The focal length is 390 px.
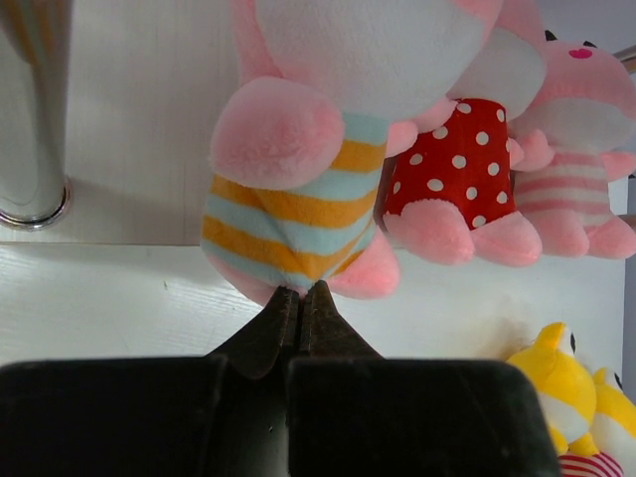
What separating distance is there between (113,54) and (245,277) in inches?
6.85

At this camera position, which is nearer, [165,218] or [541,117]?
[165,218]

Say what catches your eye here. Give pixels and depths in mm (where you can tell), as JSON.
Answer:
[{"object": "shelf leg", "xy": [35, 99]}, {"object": "striped pink toy", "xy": [289, 199], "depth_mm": 122}]

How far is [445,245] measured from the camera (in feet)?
0.67

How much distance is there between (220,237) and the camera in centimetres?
13.4

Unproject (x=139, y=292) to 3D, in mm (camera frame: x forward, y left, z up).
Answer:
(240, 113, -30)

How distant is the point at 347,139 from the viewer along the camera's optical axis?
120 millimetres

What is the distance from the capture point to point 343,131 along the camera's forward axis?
0.12 metres

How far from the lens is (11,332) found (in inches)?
8.06

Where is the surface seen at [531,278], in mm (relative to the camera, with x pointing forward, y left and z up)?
(488, -266, -44)

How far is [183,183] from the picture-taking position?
259mm

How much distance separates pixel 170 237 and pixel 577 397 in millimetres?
384

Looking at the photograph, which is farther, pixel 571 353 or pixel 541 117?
pixel 571 353

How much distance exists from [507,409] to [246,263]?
0.362 feet

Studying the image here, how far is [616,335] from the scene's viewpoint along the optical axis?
61.4 cm

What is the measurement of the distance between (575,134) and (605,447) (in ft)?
1.22

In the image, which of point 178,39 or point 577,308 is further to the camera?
point 577,308

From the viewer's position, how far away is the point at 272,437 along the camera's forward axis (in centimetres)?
6.1
